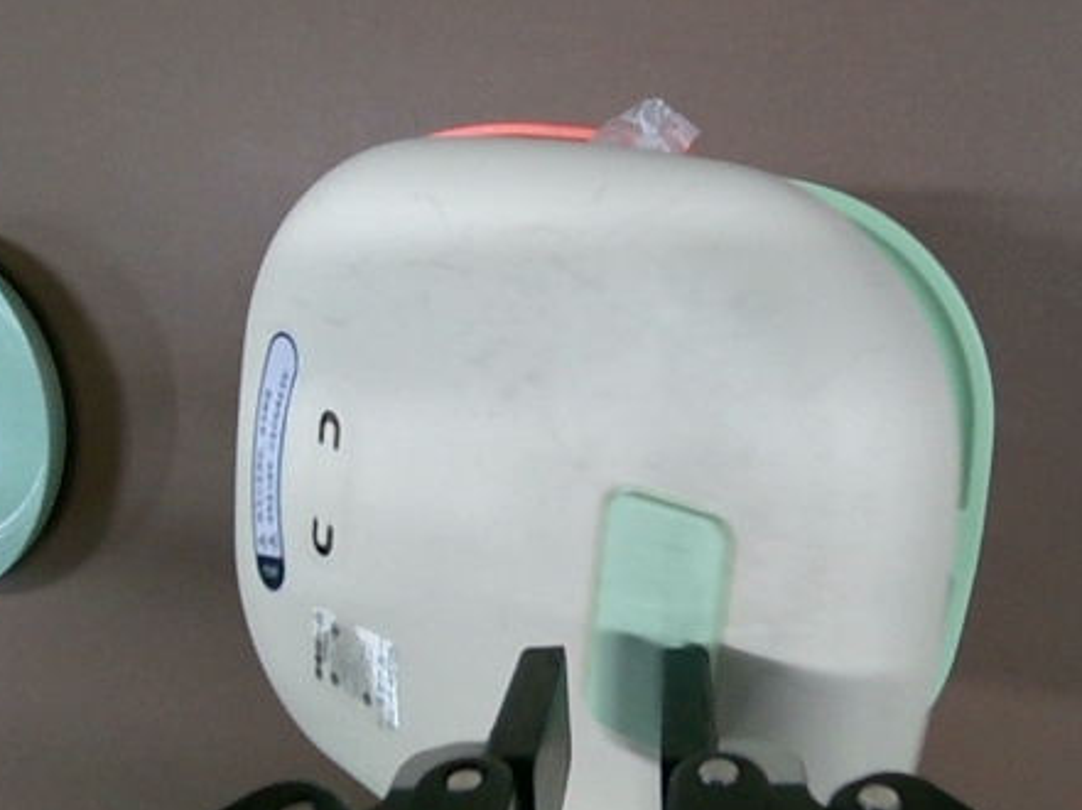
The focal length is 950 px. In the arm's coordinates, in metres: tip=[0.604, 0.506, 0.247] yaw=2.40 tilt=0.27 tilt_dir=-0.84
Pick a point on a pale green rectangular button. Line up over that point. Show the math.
Pale green rectangular button: pixel (663, 607)
Where the gripper would land: (637, 654)
Gap right in the image: about 0.004 m
Gap up in the image: about 0.009 m
Image right, in the arm's axes = (cos(yaw), sin(yaw)) = (cos(2.40), sin(2.40)) = (-0.737, 0.675)
Image up, in the arm's axes = (-sin(yaw), cos(yaw)) = (-0.675, -0.737)
Move = gap right * image right + gap up * image up = 0.004 * (-0.737, 0.675) + 0.009 * (-0.675, -0.737) = (-0.009, -0.004) m
Goal = tip + move = (0.604, 0.506) + (-0.009, -0.004) = (0.595, 0.502) m
Length of the move = sqrt((-0.009)^2 + (-0.004)^2) = 0.010 m
Lined up to begin with (within 0.02 m)? 0.010 < 0.02, so yes
